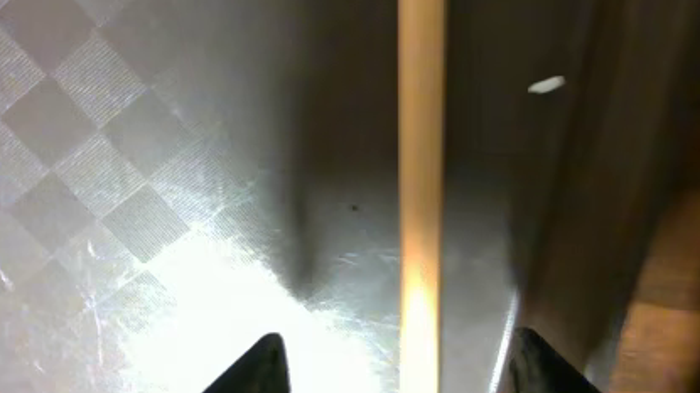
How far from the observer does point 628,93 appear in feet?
0.312

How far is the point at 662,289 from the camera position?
4.25 inches

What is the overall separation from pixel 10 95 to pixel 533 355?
0.100 meters

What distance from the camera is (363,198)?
0.343 ft

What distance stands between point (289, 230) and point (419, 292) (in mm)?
28

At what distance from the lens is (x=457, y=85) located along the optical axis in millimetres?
97

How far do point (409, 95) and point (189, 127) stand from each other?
0.133 feet

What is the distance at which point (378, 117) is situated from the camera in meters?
0.100

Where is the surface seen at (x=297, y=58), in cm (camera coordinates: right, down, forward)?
(-0.9, -2.5, 9.7)

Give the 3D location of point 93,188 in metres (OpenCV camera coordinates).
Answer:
(-0.048, -0.002, 0.107)

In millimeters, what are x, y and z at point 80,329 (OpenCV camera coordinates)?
(-55, 27, 117)

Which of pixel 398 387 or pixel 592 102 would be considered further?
pixel 398 387

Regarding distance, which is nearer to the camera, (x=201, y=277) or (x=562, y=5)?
(x=562, y=5)

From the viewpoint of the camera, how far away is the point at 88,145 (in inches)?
4.10

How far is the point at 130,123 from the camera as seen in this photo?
102 millimetres

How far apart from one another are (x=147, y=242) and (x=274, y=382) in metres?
0.041

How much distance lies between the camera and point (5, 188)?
0.107 meters

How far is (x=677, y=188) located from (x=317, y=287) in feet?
0.239

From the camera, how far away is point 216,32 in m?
0.097

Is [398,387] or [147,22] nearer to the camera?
[147,22]

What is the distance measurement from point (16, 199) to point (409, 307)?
7.8 centimetres
